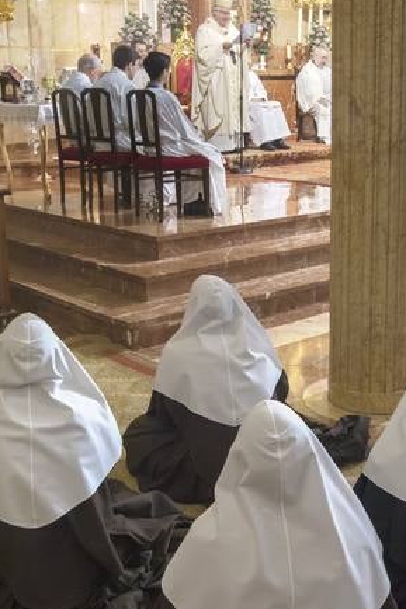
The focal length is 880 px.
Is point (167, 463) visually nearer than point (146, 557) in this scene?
No

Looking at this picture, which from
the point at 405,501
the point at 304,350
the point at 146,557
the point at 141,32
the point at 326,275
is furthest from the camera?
the point at 141,32

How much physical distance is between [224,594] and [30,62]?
10.4 metres

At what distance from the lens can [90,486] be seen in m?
2.81

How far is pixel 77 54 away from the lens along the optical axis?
12150mm

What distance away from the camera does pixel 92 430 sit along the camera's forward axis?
2.87 meters

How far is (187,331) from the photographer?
376cm

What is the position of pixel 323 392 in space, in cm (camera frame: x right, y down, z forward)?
(66, 48, 479)

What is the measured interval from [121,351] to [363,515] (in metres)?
3.69

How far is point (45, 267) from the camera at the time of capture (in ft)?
24.1

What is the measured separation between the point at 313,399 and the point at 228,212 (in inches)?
129

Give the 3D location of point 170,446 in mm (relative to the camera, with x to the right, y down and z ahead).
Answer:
(-134, 609, 3819)

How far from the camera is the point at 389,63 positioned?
404 cm

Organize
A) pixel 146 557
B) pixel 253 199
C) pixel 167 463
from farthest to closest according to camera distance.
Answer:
pixel 253 199, pixel 167 463, pixel 146 557

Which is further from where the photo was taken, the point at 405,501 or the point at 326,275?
the point at 326,275

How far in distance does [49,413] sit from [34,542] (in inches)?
15.4

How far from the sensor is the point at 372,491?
2684 mm

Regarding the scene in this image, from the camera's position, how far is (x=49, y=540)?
281cm

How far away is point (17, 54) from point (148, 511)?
9.06 meters

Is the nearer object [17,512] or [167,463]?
[17,512]

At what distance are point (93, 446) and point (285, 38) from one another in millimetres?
12696

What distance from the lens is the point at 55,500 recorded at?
9.03ft

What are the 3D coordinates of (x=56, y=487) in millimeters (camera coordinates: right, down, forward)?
(-443, 560, 2768)
